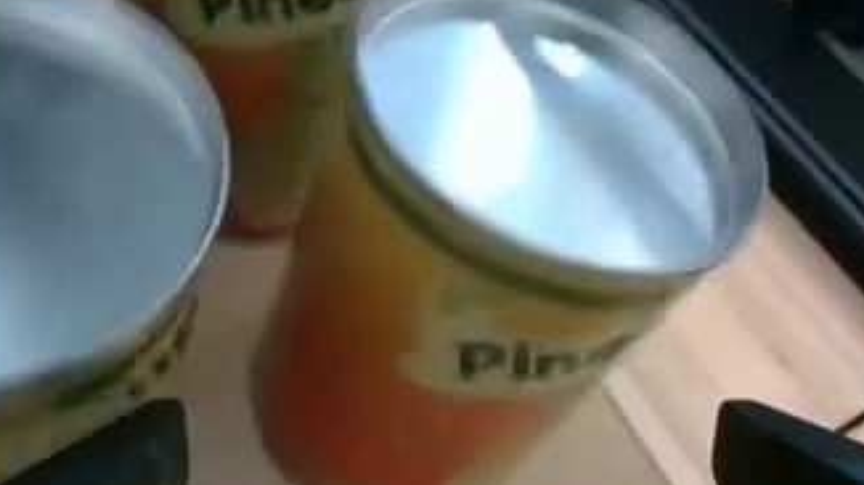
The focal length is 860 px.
(1) Up or down, and how much, to bring the fingers in line with the orange can in the wrist camera picture in inches?
Solution: 0.8 up
(2) How long is a straight line from the fingertips to the cans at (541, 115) in inches? Leave out the unit.
Solution: 2.0
(3) Tell me the along-axis distance from the gripper's tips to the orange can. In inches, please. Leave out the unit.
Solution: 0.5
